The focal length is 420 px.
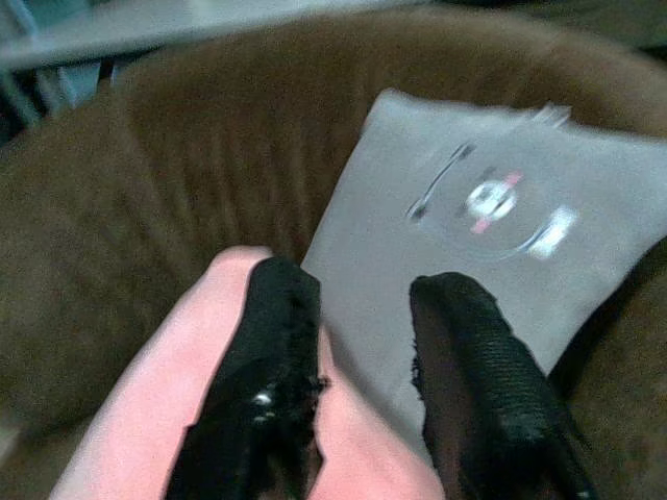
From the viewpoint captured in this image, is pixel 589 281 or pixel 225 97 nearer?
pixel 589 281

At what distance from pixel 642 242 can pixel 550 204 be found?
0.06 meters

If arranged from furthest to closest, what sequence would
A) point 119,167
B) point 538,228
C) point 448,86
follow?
point 119,167 → point 448,86 → point 538,228

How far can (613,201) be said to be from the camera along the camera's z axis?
0.25 meters

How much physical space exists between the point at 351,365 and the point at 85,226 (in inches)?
15.32

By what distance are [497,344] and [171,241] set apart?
20.33 inches

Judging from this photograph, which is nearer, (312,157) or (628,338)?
(628,338)

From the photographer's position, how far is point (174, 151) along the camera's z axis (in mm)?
498

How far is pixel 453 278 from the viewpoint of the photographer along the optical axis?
0.09 m

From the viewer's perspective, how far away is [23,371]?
0.48 m

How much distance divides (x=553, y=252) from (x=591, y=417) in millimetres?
140

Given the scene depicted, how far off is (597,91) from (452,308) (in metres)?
0.35

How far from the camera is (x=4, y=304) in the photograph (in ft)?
1.53

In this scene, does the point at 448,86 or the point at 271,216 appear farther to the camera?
the point at 271,216

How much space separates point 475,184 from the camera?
0.28 metres

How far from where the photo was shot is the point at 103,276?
0.52 metres

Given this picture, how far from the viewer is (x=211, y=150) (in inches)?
19.41

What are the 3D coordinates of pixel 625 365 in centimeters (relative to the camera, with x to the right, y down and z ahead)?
(19.5, 8.0, 28.1)

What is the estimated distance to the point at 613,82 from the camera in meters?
0.34

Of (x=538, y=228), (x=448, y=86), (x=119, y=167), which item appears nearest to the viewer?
(x=538, y=228)

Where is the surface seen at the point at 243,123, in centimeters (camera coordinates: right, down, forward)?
(-10.5, -14.0, 48.1)

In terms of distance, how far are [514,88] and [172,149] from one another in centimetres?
37.5

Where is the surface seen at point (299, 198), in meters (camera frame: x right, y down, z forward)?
(-0.040, -0.055, 0.485)
